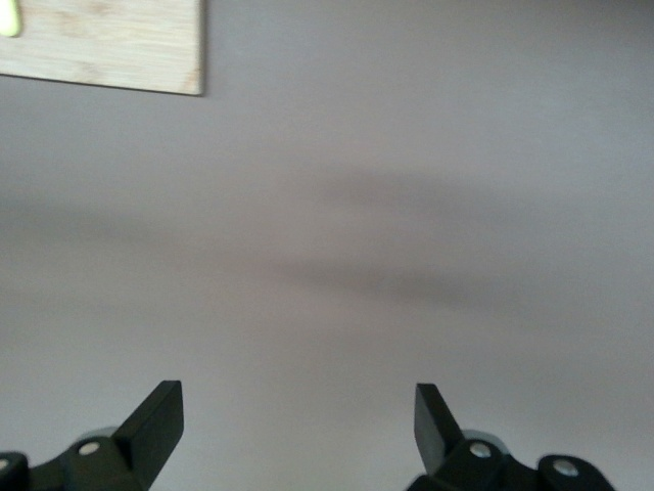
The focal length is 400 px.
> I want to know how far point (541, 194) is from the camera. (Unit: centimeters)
~43.0 centimeters
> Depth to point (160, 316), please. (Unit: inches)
~18.2 inches
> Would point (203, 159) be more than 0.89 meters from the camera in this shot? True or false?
False
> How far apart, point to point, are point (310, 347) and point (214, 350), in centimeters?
~11.7 centimeters
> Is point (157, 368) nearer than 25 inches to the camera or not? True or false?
True
